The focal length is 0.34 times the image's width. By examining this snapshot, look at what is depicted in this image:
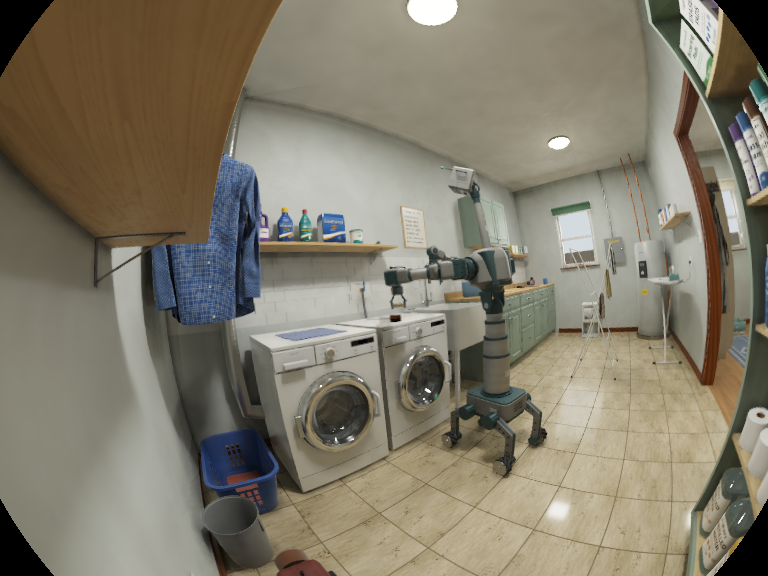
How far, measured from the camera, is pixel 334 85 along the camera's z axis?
5.475 feet

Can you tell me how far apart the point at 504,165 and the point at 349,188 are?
2.589 meters

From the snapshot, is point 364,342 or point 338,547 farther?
point 364,342

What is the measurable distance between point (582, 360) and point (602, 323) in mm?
1616

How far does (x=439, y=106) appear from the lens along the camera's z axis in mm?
2053

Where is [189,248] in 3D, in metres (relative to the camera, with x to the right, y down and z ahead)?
(-0.778, -0.158, 0.849)

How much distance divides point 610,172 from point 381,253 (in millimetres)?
4181

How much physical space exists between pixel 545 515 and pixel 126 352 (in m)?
1.680

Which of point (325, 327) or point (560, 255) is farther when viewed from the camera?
point (560, 255)

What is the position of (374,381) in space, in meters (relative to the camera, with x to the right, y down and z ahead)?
(-0.053, 0.526, 1.423)

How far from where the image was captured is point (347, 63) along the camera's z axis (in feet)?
4.707

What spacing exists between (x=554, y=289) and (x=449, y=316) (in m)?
3.169

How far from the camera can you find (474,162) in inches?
129.73

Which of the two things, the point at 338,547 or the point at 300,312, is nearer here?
the point at 338,547

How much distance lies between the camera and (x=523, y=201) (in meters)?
4.369

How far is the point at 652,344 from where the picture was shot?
7.005 ft

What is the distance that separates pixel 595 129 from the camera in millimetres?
2040

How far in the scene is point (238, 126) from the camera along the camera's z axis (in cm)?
146.1

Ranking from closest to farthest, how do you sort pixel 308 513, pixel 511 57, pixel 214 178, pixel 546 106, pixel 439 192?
pixel 214 178 < pixel 308 513 < pixel 511 57 < pixel 546 106 < pixel 439 192

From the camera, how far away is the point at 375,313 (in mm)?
2257

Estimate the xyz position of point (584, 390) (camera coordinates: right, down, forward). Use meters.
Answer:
(1.782, 0.911, 1.748)

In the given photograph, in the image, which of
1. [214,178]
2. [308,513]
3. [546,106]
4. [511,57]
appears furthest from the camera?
[546,106]

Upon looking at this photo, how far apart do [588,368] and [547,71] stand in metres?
2.928
